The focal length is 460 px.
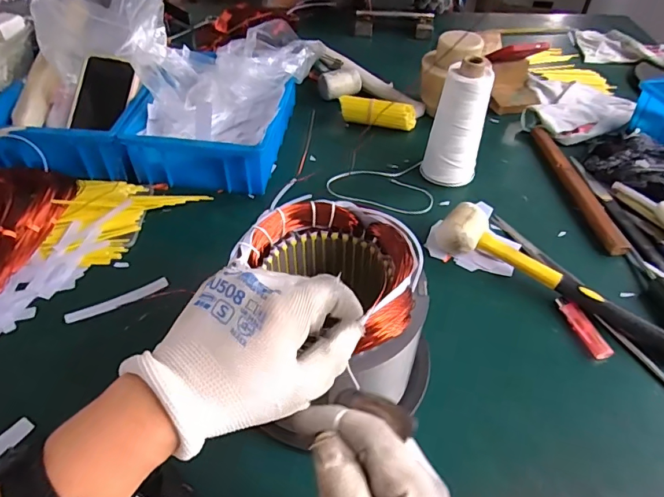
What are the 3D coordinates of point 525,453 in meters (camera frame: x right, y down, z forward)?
(0.181, 0.192, 0.434)

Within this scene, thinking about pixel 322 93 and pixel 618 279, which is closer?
pixel 618 279

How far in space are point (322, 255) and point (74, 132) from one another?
0.438m

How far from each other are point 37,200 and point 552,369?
638 mm

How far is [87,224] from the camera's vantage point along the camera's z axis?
0.592 metres

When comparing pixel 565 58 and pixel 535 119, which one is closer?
pixel 535 119

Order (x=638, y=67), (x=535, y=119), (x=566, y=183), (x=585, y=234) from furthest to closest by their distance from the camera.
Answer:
1. (x=638, y=67)
2. (x=535, y=119)
3. (x=566, y=183)
4. (x=585, y=234)

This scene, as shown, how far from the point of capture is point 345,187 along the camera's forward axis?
671 mm

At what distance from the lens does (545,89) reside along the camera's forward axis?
86.0 cm

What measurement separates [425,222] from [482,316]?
153 millimetres

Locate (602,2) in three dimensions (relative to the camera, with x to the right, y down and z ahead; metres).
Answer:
(1.265, -1.152, 2.165)

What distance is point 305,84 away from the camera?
866mm

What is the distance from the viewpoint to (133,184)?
0.658 m

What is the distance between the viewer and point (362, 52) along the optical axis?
1.064 metres

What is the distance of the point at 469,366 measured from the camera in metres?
0.503

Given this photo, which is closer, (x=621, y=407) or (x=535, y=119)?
(x=621, y=407)

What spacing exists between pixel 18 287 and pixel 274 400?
1.421 feet

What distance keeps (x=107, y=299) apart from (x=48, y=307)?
61 mm

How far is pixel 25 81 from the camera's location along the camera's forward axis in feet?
2.322

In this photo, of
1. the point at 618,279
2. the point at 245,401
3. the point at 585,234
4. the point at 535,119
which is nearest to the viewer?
the point at 245,401

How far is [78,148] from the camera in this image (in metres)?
0.638

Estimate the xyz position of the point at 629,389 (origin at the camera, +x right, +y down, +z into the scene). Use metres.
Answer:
(0.294, 0.140, 0.457)

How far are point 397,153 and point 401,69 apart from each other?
0.328 meters
